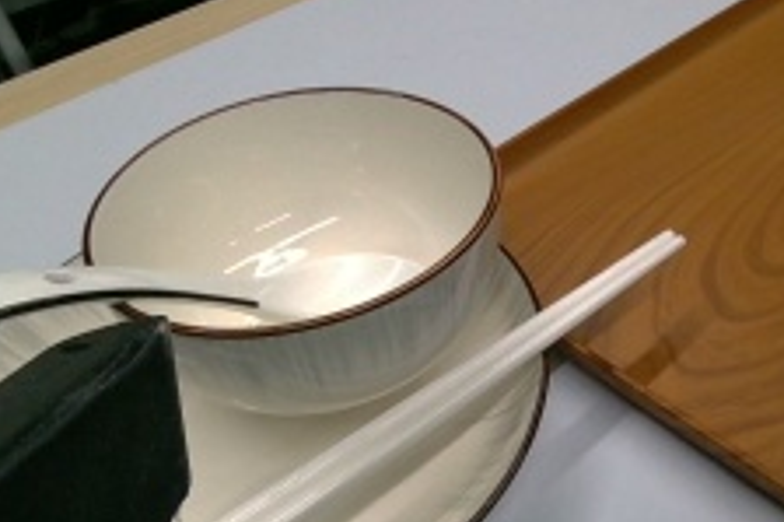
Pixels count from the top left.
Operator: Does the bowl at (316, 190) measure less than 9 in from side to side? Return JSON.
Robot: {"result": true}
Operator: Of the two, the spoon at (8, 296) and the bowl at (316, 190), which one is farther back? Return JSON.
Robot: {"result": "bowl"}
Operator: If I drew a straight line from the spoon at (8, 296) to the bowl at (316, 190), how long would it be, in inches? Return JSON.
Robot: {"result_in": 4.5}
